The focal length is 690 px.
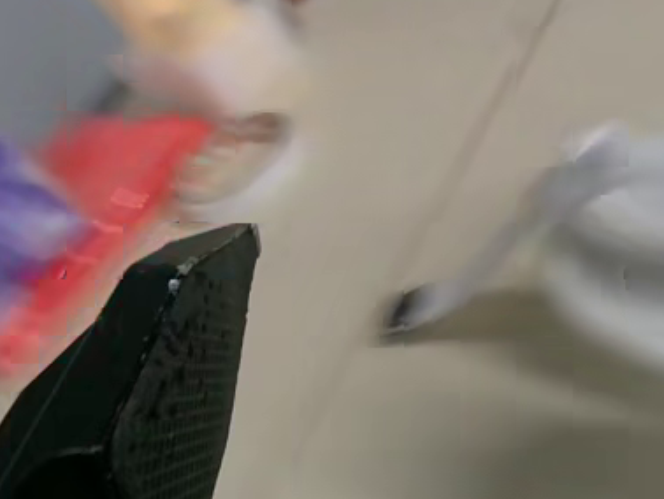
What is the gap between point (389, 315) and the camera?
304mm

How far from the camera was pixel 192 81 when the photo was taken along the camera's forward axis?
1.662ft

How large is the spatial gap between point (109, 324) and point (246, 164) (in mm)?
397

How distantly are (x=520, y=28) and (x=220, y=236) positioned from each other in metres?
0.371

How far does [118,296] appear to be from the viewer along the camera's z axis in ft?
0.243

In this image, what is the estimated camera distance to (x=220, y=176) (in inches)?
18.37

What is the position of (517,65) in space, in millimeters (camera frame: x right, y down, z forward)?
(108, -107, 389)

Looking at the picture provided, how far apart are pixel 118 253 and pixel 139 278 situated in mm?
400

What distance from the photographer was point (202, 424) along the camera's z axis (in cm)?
7.9

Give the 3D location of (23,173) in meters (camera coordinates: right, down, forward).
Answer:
(-0.189, -0.048, 0.443)

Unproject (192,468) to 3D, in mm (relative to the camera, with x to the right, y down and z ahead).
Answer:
(-14, 23, 76)

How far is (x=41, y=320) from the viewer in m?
0.435

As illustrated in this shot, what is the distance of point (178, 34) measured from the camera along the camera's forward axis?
0.507m

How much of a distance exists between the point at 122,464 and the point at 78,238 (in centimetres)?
40.8

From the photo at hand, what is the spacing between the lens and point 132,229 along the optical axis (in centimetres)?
47.4

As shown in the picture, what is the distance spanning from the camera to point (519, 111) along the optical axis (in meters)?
0.359
